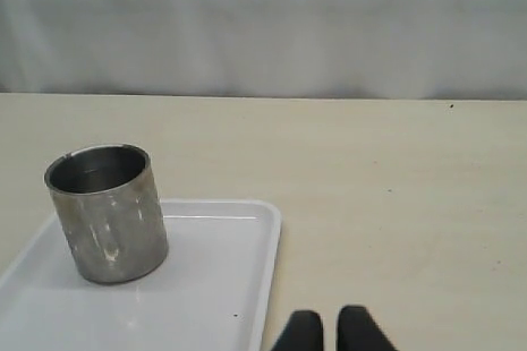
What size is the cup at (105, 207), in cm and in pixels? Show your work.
Real span ≈ 10.1 cm
Endpoints: (91, 147), (124, 280)
Span in pixels = √((124 − 91)² + (280 − 147)²) = 137 px
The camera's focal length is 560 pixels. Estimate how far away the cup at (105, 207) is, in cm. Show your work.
Depth = focal length × real span / span in pixels = 560 × 10.1 / 137 = 41.3 cm
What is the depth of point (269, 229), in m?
0.47
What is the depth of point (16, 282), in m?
0.40
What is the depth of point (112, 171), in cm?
42.1
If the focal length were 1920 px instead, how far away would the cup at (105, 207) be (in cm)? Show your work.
Depth = focal length × real span / span in pixels = 1920 × 10.1 / 137 = 141.5 cm
